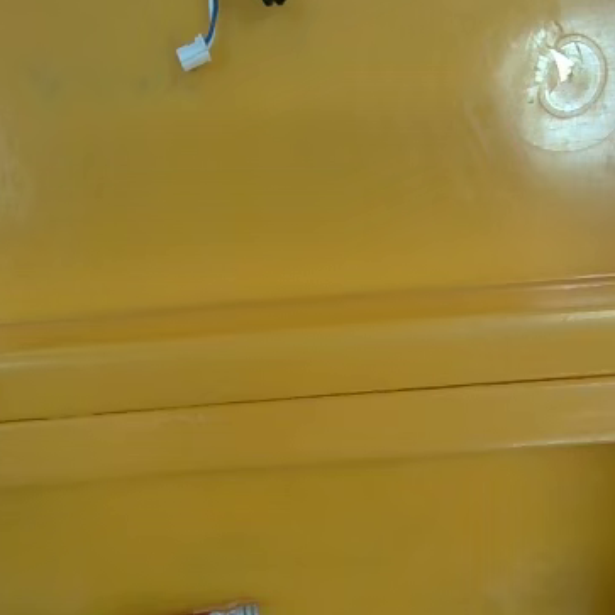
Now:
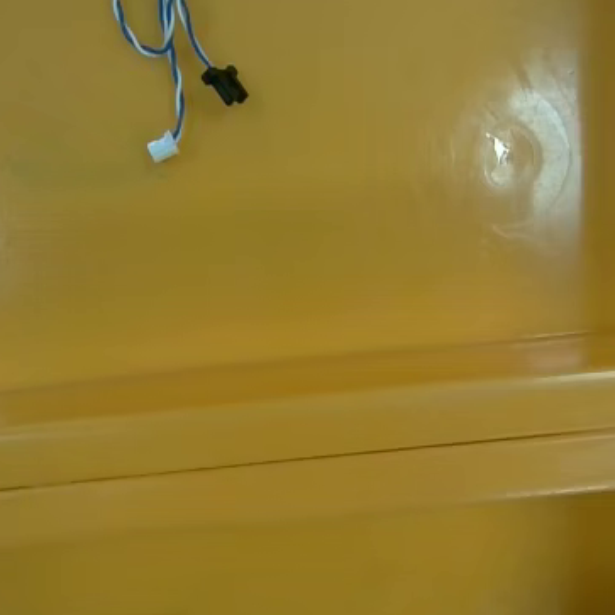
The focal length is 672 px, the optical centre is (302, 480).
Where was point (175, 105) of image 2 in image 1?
[208, 6]
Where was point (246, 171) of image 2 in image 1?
[284, 84]
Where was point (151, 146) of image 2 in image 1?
[181, 52]
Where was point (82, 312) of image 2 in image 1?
[102, 237]
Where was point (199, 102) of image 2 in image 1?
[234, 2]
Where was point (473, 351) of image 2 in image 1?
[522, 290]
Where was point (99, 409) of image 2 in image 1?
[124, 335]
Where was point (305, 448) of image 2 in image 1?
[351, 380]
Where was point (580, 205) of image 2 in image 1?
out of view
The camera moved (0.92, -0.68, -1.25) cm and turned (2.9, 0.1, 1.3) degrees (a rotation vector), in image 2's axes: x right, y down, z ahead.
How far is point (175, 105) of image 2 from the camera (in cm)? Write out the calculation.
Same point in image 1: (208, 6)
Lens distortion: too large to triangulate
Estimated depth ≈ 19.9 cm
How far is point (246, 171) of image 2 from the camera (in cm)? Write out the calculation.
Same point in image 1: (284, 84)
Lens distortion: small
Corrected for the turn = (284, 84) rotated by (-2.9, -0.1, -1.3) degrees = (275, 129)
Shift in y = 129 - 171 = -42 px
Pixels from centre = 129 - 480 = -351 px
Depth = (focal length · move down - pixels from centre · move ahead) / shift = (672 · (-0.68) - (-351) · (-1.25)) / (-42) = (-456.96 - 438.75) / (-42) = -895.71 / (-42) = 21.3 cm
